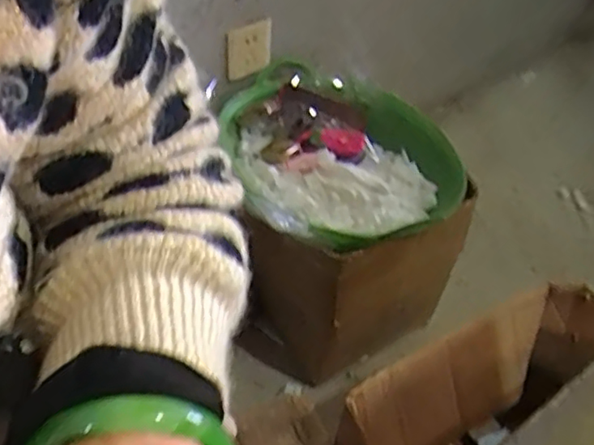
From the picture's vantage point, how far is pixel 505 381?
0.87 m

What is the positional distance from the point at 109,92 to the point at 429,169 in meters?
0.84

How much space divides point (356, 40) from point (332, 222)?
38.6 centimetres

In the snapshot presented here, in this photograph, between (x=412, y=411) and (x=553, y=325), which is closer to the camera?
(x=412, y=411)

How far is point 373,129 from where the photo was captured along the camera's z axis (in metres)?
1.12

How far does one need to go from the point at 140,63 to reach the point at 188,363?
12.3cm

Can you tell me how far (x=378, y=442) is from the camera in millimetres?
763

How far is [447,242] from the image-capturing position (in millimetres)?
1044

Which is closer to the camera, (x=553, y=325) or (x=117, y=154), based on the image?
(x=117, y=154)

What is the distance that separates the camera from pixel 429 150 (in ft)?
3.42

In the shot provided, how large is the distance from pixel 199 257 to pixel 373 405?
0.54 meters

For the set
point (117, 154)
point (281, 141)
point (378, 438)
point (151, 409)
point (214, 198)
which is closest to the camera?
point (151, 409)

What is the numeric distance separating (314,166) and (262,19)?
248 mm

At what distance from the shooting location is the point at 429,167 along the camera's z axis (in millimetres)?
1041

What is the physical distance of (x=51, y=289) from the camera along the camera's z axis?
0.27 metres

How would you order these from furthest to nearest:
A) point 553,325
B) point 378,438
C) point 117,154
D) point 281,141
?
point 281,141 > point 553,325 > point 378,438 > point 117,154

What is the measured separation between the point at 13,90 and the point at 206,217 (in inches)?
4.80

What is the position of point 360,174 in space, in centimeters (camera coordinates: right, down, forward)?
(9.7, -7.4, 96.8)

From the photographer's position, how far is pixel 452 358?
0.81 metres

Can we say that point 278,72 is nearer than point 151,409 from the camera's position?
No

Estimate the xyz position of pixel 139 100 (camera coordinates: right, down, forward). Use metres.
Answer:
(-0.069, -0.053, 0.276)

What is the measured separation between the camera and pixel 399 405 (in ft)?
2.53

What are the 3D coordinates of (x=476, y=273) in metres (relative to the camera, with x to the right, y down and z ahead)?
(0.392, 0.110, 1.381)
